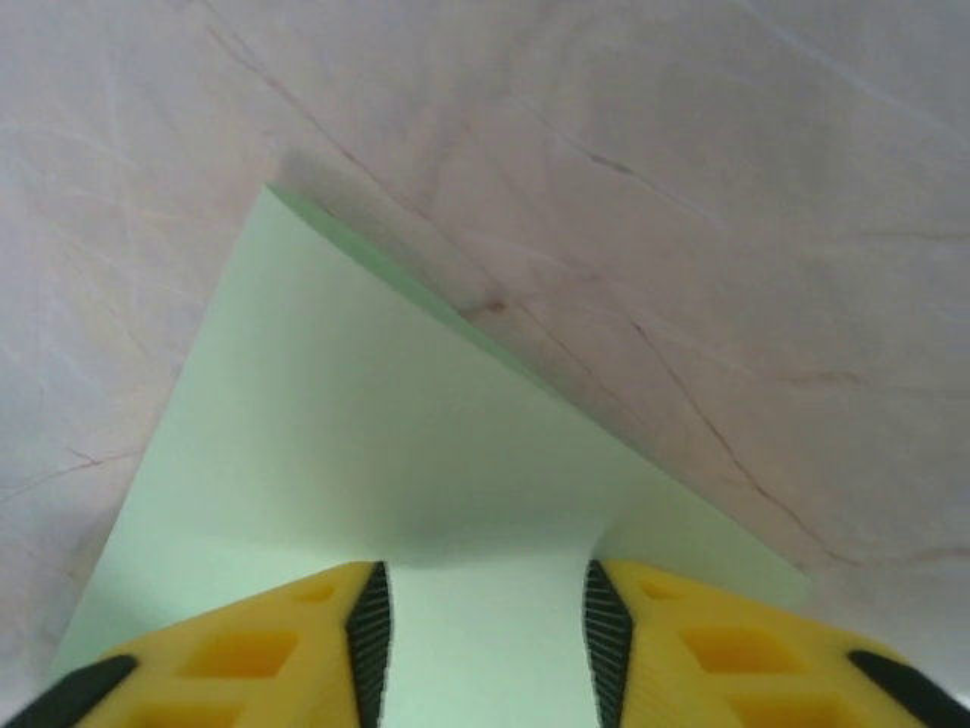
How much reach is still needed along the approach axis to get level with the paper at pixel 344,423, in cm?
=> About 1.5 centimeters along the axis.
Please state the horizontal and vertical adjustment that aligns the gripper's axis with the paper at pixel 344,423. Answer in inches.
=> The gripper should go 0.9 inches left and 0.8 inches up.
